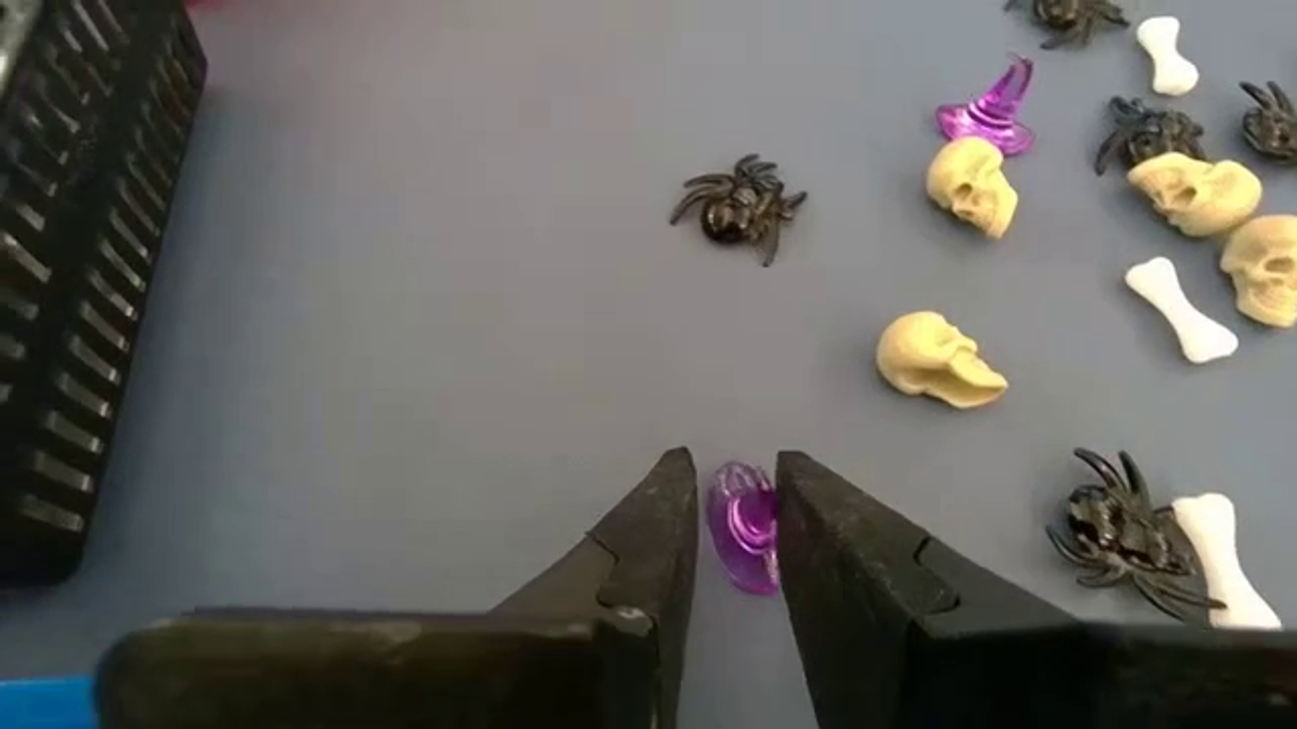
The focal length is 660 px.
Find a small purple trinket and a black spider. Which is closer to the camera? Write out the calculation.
Small purple trinket: pixel (740, 531), depth ≈ 12.1 cm
Black spider: pixel (740, 203), depth ≈ 15.2 cm
Compare the depths: 12.1 < 15.2
Answer: small purple trinket
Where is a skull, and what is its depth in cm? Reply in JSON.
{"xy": [937, 359], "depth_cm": 12.5}
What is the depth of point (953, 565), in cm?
6.6
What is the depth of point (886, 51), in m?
0.18
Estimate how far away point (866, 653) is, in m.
0.07
